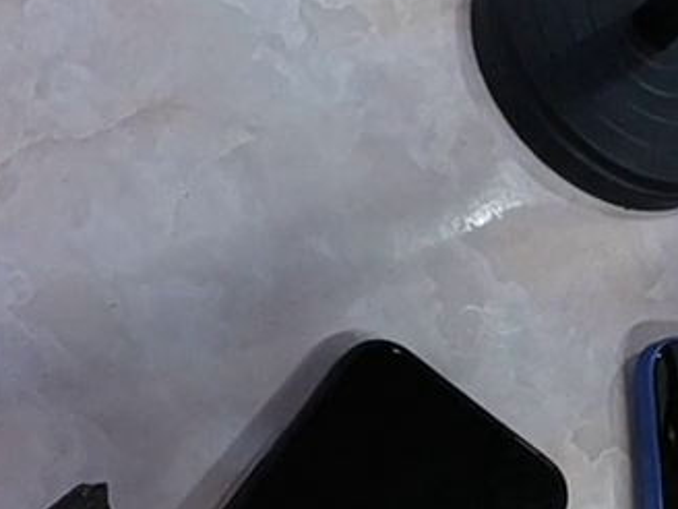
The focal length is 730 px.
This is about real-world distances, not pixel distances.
The distance from the spot at <499, 404> to the spot at <507, 7> is 4.7 inches.
The range from the camera to the spot at <499, 404> is 7.3 inches.
Along the camera's viewing axis, the spot at <619, 61> is 8.3 inches out.
Comparing the spot at <137, 410> and the spot at <507, 7>, the more distant object is the spot at <507, 7>.
The picture puts the spot at <300, 201> at a depth of 7.4 inches.
